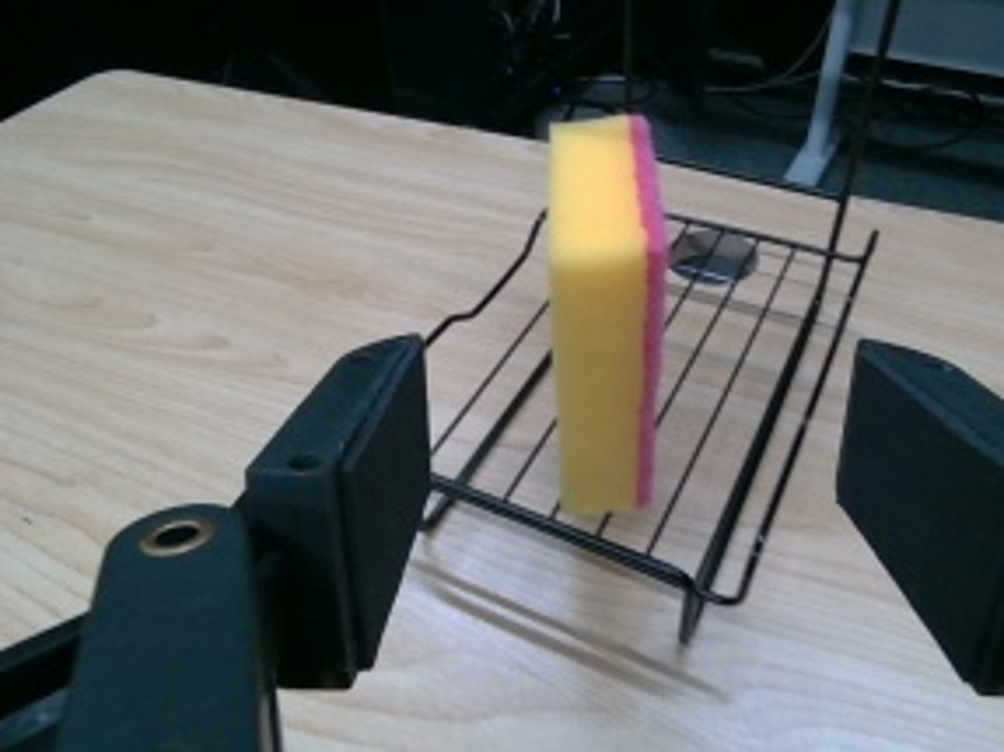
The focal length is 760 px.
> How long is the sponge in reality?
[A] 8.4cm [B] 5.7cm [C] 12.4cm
[C]
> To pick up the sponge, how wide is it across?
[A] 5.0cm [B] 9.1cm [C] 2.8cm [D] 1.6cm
[C]
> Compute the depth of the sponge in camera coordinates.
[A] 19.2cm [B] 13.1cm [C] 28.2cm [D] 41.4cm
[A]
